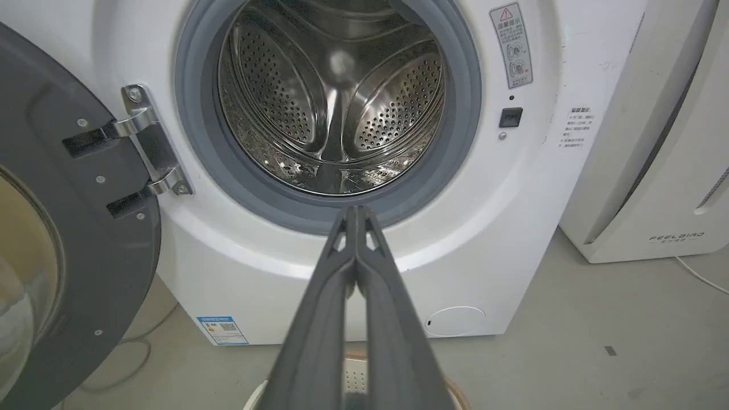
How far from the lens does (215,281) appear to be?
1.481 ft

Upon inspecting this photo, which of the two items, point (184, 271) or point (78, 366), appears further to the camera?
point (184, 271)

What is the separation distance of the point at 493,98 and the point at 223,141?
0.341m

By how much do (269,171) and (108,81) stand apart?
224 millimetres

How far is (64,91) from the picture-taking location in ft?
0.765

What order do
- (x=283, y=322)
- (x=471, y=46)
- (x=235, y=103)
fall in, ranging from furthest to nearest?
(x=283, y=322), (x=235, y=103), (x=471, y=46)

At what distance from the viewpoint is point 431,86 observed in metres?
0.356

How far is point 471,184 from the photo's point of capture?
367 millimetres

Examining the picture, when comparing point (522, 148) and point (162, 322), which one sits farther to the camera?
point (162, 322)

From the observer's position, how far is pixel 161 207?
1.202 feet

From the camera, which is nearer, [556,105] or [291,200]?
[556,105]

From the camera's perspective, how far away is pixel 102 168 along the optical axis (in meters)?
0.273

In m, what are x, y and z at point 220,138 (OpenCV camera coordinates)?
(-0.185, -0.080, 0.365)

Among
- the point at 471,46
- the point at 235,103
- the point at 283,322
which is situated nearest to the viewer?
the point at 471,46

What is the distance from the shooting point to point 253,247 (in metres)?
0.434

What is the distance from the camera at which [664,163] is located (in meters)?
0.502

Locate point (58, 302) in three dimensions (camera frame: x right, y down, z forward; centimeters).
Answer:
(-32.2, 11.1, 27.9)

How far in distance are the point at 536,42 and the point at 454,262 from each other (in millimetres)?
300

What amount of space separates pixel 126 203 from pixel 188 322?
494 millimetres

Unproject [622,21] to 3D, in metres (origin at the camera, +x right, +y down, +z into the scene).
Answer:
(0.241, -0.164, 0.239)

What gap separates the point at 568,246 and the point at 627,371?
33.9cm

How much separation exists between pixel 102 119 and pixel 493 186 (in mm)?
446

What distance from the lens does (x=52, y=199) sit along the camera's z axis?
0.252 meters
